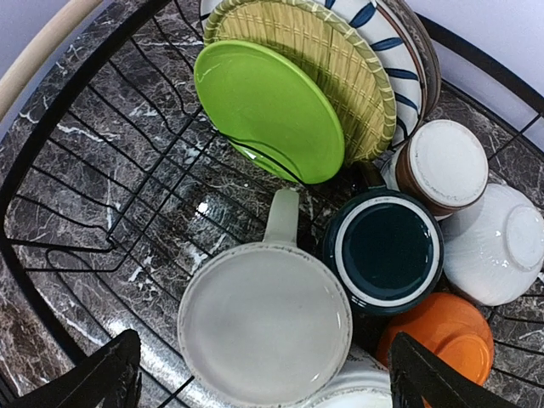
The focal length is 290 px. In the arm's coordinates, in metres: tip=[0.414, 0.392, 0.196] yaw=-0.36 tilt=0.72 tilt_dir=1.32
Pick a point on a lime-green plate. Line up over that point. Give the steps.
Lime-green plate: at (257, 97)
Going straight down, the gripper lands at: (269, 342)
Offset right in the image ≈ -0.015 m
Offset up in the image ≈ 0.171 m
Image right, in the arm's axes = (cos(yaw), sin(yaw)) = (cos(-0.36), sin(-0.36)) = (0.936, -0.352)
Image up, in the arm's axes = (-sin(yaw), cos(yaw)) = (0.352, 0.936)
Move = offset right × image right + offset up × image up = -0.015 × (0.936, -0.352) + 0.171 × (0.352, 0.936) = (0.046, 0.165) m
Target = tip + move = (0.414, 0.392) + (0.046, 0.165) = (0.460, 0.557) m
Distance to move = √(0.046² + 0.165²) = 0.171 m
Lined up before moving (within 0.02 m)? 0.171 ≥ 0.02, so no
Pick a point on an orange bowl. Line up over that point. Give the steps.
Orange bowl: at (444, 322)
Going straight down, the gripper lands at: (269, 342)
Offset right in the image ≈ 0.129 m
Offset up in the image ≈ -0.016 m (as if seen from straight overhead; perspective puts the point's pixel above the landing spot)
Image right, in the arm's axes = (cos(yaw), sin(yaw)) = (cos(-0.36), sin(-0.36)) = (0.936, -0.352)
Image up, in the arm's axes = (-sin(yaw), cos(yaw)) = (0.352, 0.936)
Move = offset right × image right + offset up × image up = 0.129 × (0.936, -0.352) + (-0.016) × (0.352, 0.936) = (0.115, -0.060) m
Target = tip + move = (0.414, 0.392) + (0.115, -0.060) = (0.529, 0.332) m
Distance to move = √(0.115² + (-0.060)²) = 0.130 m
Lined up before moving (within 0.02 m)? 0.130 ≥ 0.02, so no
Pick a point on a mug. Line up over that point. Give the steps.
Mug: at (265, 327)
Going straight down, the gripper lands at: (269, 342)
Offset right in the image ≈ -0.002 m
Offset up in the image ≈ 0.006 m
Image right, in the arm's axes = (cos(yaw), sin(yaw)) = (cos(-0.36), sin(-0.36)) = (0.936, -0.352)
Image up, in the arm's axes = (-sin(yaw), cos(yaw)) = (0.352, 0.936)
Move = offset right × image right + offset up × image up = -0.002 × (0.936, -0.352) + 0.006 × (0.352, 0.936) = (0.000, 0.006) m
Target = tip + move = (0.414, 0.392) + (0.000, 0.006) = (0.414, 0.398) m
Distance to move = √(0.000² + 0.006²) = 0.006 m
Lined up before moving (within 0.02 m)? 0.006 < 0.02, so yes
